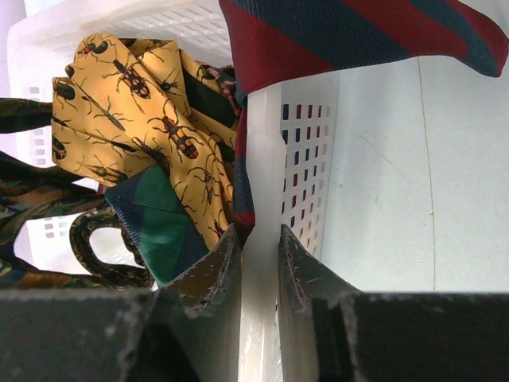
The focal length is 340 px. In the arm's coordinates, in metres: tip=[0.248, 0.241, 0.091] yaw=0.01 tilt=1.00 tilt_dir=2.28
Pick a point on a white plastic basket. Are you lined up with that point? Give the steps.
White plastic basket: at (293, 107)
Spot straight below the gripper: (360, 201)
Gap right in the picture ≈ 0.012 m (measured parallel to the ground, though from here the point appears left of the landing spot)
Gap up in the picture ≈ 0.053 m
Picture right, in the arm's axes = (cos(yaw), sin(yaw)) = (cos(0.01), sin(0.01)) = (1.000, 0.010)
Picture up, in the arm's axes = (-sin(yaw), cos(yaw)) = (-0.010, 1.000)
Move = gap right * picture right + gap up * picture up = 0.012 * (1.000, 0.010) + 0.053 * (-0.010, 1.000) = (0.011, 0.053) m
Target = tip + move = (0.248, 0.241) + (0.011, 0.053) = (0.259, 0.294) m
Length of the move = sqrt(0.011^2 + 0.053^2) = 0.054 m
Lined up (within 0.02 m)? 0.054 >= 0.02, so no
